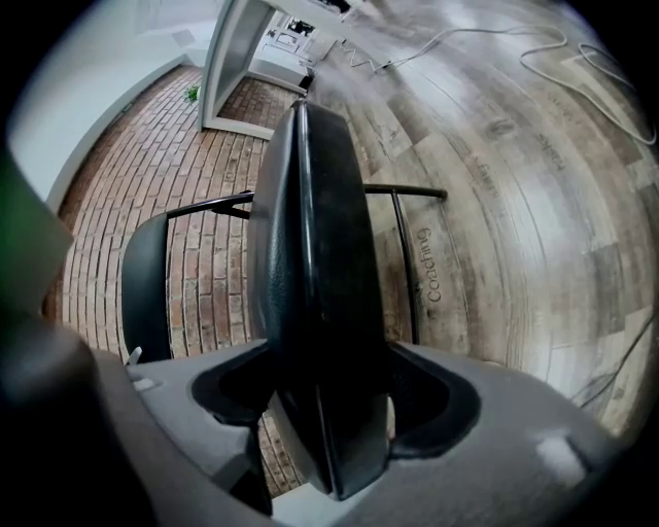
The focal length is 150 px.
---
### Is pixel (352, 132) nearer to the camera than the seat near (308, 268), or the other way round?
The seat near (308, 268)

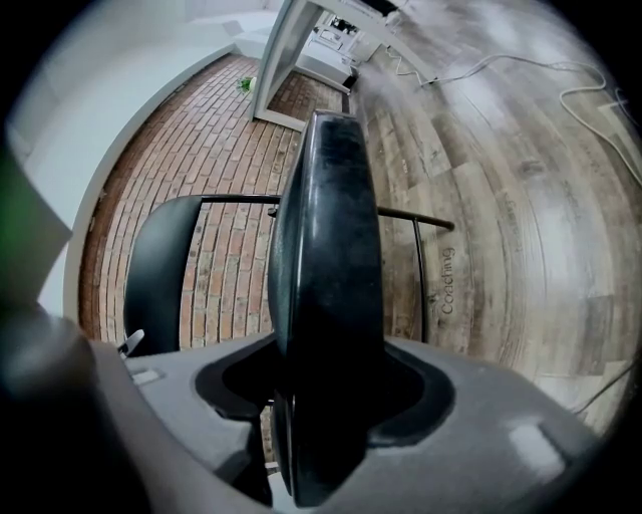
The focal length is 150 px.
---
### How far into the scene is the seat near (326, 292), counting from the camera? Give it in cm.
About 8.3cm

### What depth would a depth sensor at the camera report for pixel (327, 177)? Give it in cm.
About 9.8cm

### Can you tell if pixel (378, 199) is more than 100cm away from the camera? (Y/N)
N

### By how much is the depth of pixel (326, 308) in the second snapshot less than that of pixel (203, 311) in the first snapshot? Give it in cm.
39.7cm

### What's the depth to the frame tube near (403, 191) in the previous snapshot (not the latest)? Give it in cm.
About 32.7cm

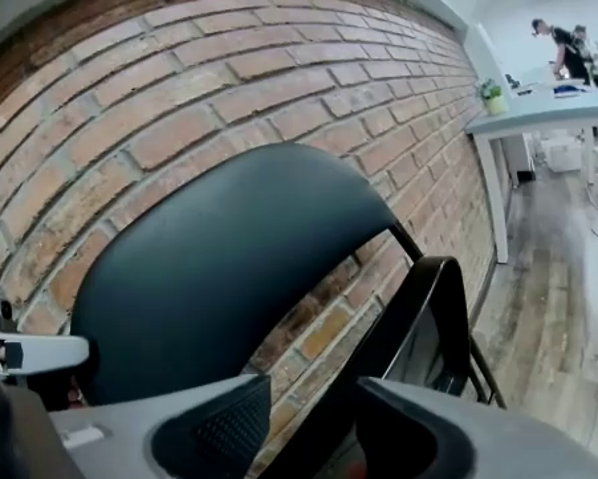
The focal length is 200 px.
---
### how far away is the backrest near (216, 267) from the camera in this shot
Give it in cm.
About 18.0cm

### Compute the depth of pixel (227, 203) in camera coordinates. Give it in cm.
About 19.8cm

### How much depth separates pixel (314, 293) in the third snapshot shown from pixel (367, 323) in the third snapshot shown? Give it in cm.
About 5.0cm

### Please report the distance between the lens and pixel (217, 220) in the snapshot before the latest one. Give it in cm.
About 59.3cm

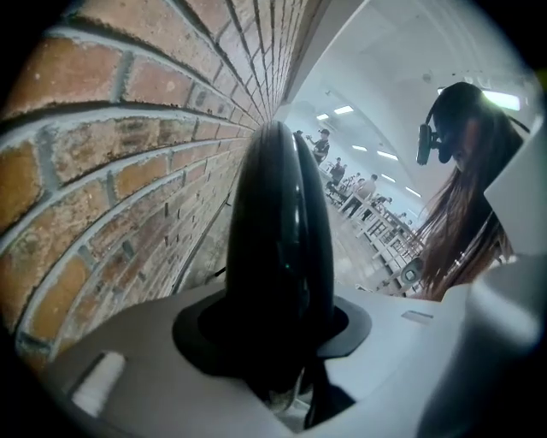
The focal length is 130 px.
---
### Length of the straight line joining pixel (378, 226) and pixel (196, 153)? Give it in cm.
About 439.0cm

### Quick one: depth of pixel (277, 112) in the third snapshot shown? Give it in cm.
About 29.2cm

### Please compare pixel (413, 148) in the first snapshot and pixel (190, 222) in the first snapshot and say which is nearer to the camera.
Pixel (413, 148) in the first snapshot

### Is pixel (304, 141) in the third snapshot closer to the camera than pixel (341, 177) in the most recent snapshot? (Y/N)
Y

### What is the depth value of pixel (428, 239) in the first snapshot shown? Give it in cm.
About 39.2cm

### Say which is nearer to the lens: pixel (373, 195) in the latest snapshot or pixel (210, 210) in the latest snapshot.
Pixel (210, 210) in the latest snapshot

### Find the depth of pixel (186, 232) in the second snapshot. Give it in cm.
About 29.8cm

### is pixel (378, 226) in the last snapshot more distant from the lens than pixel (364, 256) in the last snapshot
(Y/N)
Y

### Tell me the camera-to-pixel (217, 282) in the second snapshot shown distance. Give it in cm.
About 56.4cm

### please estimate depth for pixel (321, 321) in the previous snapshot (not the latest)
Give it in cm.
About 30.5cm

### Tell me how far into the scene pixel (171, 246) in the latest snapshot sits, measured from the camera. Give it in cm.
About 34.6cm

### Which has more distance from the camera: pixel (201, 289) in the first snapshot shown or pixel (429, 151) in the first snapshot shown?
Pixel (201, 289) in the first snapshot shown

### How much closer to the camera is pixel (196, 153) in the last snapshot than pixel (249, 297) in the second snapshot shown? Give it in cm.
34.9cm

